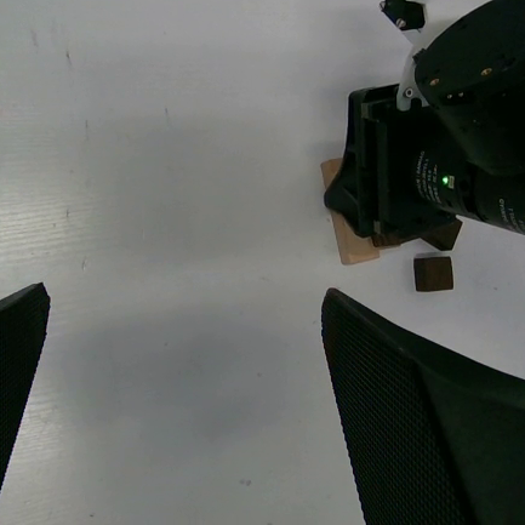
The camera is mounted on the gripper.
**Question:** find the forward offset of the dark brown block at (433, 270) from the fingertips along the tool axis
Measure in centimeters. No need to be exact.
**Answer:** approx. 16 centimeters

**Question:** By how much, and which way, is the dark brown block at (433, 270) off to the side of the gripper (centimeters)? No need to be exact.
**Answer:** right by 21 centimeters

